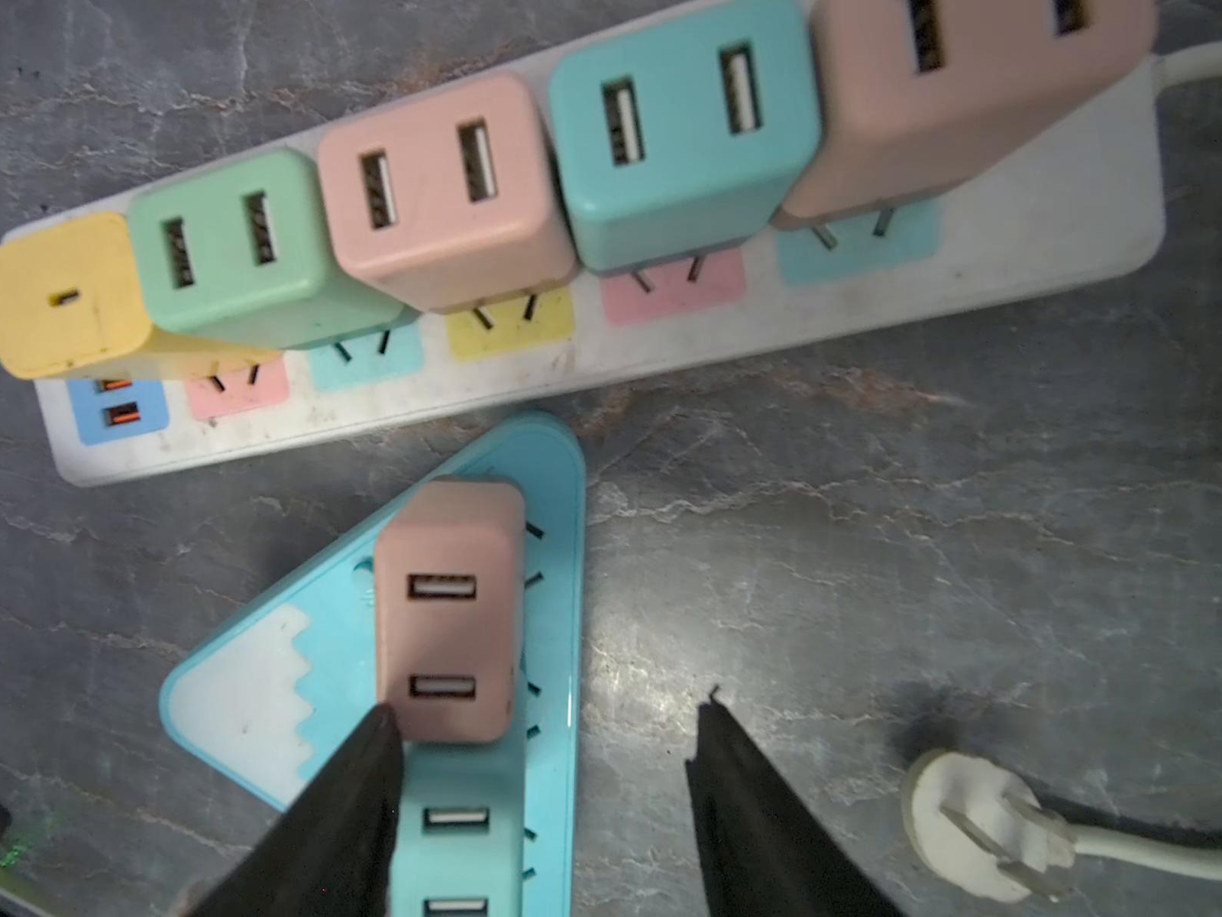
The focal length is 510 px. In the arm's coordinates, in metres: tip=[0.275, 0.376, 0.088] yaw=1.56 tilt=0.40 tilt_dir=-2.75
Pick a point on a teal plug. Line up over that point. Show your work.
Teal plug: at (458, 834)
Spot straight below the gripper: (571, 635)
Offset right in the image: about -0.017 m
Offset up in the image: about -0.019 m
Image right, in the arm's axes = (cos(yaw), sin(yaw)) = (cos(1.56), sin(1.56)) = (0.011, 1.000)
Image up, in the arm's axes = (-sin(yaw), cos(yaw)) = (-1.000, 0.011)
Move = offset right * image right + offset up * image up = -0.017 * (0.011, 1.000) + (-0.019) * (-1.000, 0.011) = (0.019, -0.017) m
New position = tip + move = (0.275, 0.376) + (0.019, -0.017) = (0.294, 0.359) m
Distance to move = sqrt(0.019^2 + (-0.017)^2) = 0.025 m
Lined up before moving (within 0.02 m)? 0.025 >= 0.02, so no
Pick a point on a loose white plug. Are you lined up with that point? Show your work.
Loose white plug: at (974, 825)
Spot straight below the gripper: (571, 635)
Offset right in the image: about 0.104 m
Offset up in the image: about -0.043 m
Image right, in the arm's axes = (cos(yaw), sin(yaw)) = (cos(1.56), sin(1.56)) = (0.011, 1.000)
Image up, in the arm's axes = (-sin(yaw), cos(yaw)) = (-1.000, 0.011)
Move = offset right * image right + offset up * image up = 0.104 * (0.011, 1.000) + (-0.043) * (-1.000, 0.011) = (0.044, 0.104) m
New position = tip + move = (0.275, 0.376) + (0.044, 0.104) = (0.319, 0.480) m
Distance to move = sqrt(0.044^2 + 0.104^2) = 0.113 m
Lined up (within 0.02 m)? 0.113 >= 0.02, so no
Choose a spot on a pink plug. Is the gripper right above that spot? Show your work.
Pink plug: at (450, 611)
Spot straight below the gripper: (571, 635)
Offset right in the image: about -0.018 m
Offset up in the image: about 0.022 m
Image right, in the arm's axes = (cos(yaw), sin(yaw)) = (cos(1.56), sin(1.56)) = (0.011, 1.000)
Image up, in the arm's axes = (-sin(yaw), cos(yaw)) = (-1.000, 0.011)
Move = offset right * image right + offset up * image up = -0.018 * (0.011, 1.000) + 0.022 * (-1.000, 0.011) = (-0.022, -0.018) m
New position = tip + move = (0.275, 0.376) + (-0.022, -0.018) = (0.253, 0.358) m
Distance to move = sqrt((-0.022)^2 + (-0.018)^2) = 0.028 m
Lined up (within 0.02 m)? 0.028 >= 0.02, so no
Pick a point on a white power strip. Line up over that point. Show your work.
White power strip: at (997, 262)
Spot straight below the gripper: (571, 635)
Offset right in the image: about 0.095 m
Offset up in the image: about 0.088 m
Image right, in the arm's axes = (cos(yaw), sin(yaw)) = (cos(1.56), sin(1.56)) = (0.011, 1.000)
Image up, in the arm's axes = (-sin(yaw), cos(yaw)) = (-1.000, 0.011)
Move = offset right * image right + offset up * image up = 0.095 * (0.011, 1.000) + 0.088 * (-1.000, 0.011) = (-0.087, 0.096) m
New position = tip + move = (0.275, 0.376) + (-0.087, 0.096) = (0.188, 0.472) m
Distance to move = sqrt((-0.087)^2 + 0.096^2) = 0.130 m
Lined up before moving (within 0.02 m)? 0.130 >= 0.02, so no
